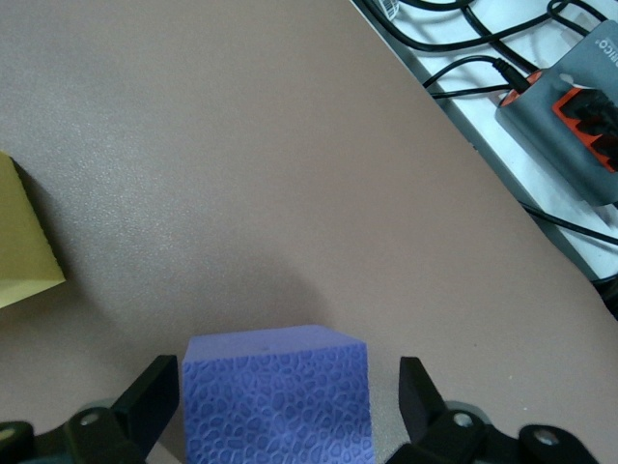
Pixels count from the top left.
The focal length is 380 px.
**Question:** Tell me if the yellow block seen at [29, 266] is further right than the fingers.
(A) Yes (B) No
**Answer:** B

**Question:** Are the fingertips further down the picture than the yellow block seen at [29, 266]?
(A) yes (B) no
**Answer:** A

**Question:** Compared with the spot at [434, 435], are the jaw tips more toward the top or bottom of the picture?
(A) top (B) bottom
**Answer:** A

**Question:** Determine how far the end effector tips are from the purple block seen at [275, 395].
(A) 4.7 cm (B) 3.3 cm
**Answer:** A

